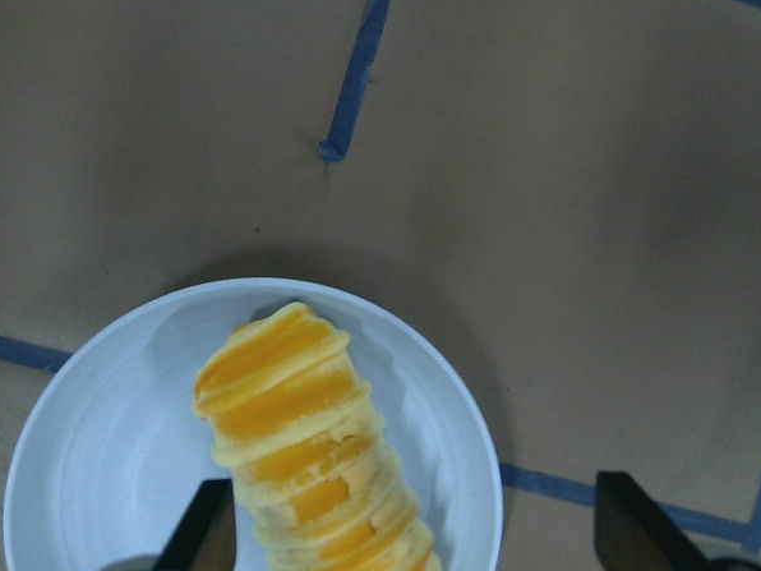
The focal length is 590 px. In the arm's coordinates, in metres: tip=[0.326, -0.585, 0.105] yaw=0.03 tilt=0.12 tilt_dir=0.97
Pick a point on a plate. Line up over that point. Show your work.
Plate: pixel (113, 460)
Going straight down, the gripper lands at: (384, 422)
Error right in the image ≈ -0.115 m
Error up in the image ≈ -0.019 m
Image right, in the arm's axes = (cos(yaw), sin(yaw)) = (cos(0.03), sin(0.03)) = (1.000, 0.030)
Image up, in the arm's axes = (-sin(yaw), cos(yaw)) = (-0.030, 1.000)
Move = error right × image right + error up × image up = -0.115 × (1.000, 0.030) + (-0.019) × (-0.030, 1.000) = (-0.114, -0.022) m
Goal = tip + move = (0.326, -0.585) + (-0.114, -0.022) = (0.212, -0.607) m
Distance to move = √((-0.114)² + (-0.022)²) = 0.116 m
Lined up to begin with (within 0.02 m)? 0.116 ≥ 0.02, so no
